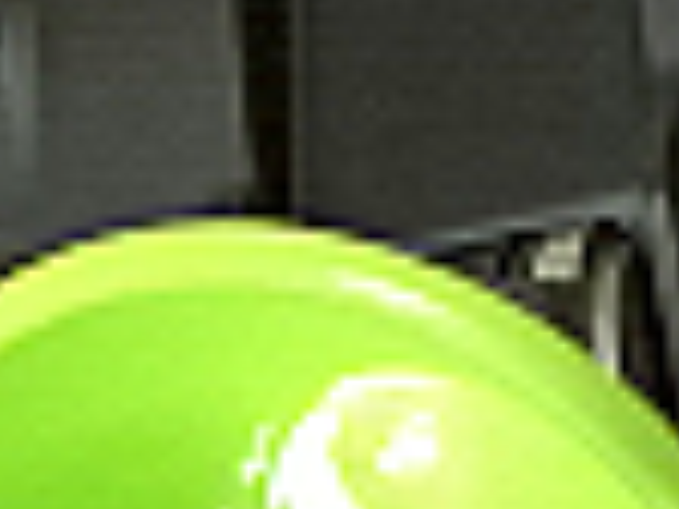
In the real scene, the surface at x=151, y=30 and the surface at x=90, y=309 are separated by 17.4in, point to point.
Looking through the camera, the surface at x=151, y=30 is about 22.2in away.
The camera is separated from the surface at x=90, y=309 by 5.5in.
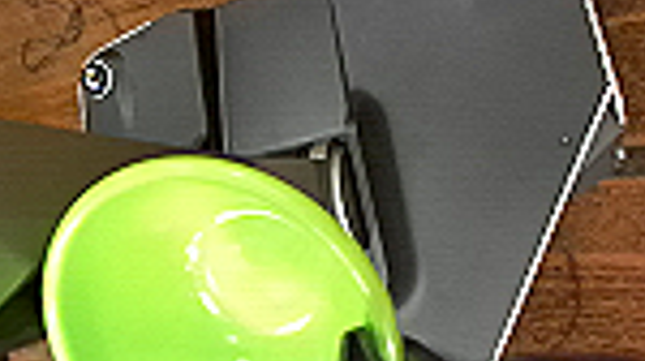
In the real scene, the surface at x=492, y=333 and the bright green bowl @ x=217, y=277 are separated by 11.7in, point to point.
Looking through the camera, the bright green bowl @ x=217, y=277 is about 5.6in away.
The camera is separated from the surface at x=135, y=36 by 21.7in.
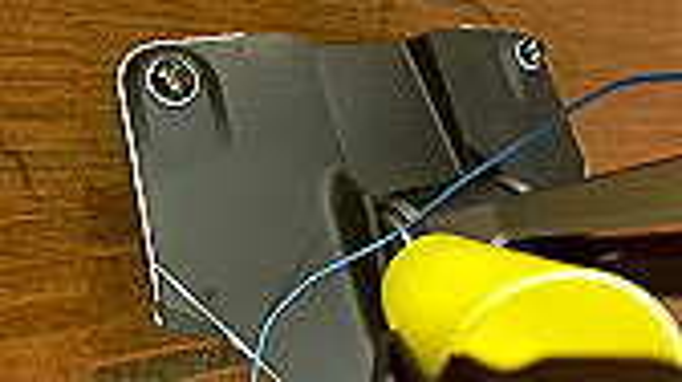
In the real scene, the surface at x=200, y=176 and the yellow bowl @ x=517, y=306 are separated by 13.1in, point to point.
Looking through the camera, the yellow bowl @ x=517, y=306 is about 6.3in away.
The camera is separated from the surface at x=464, y=160 by 20.8in.
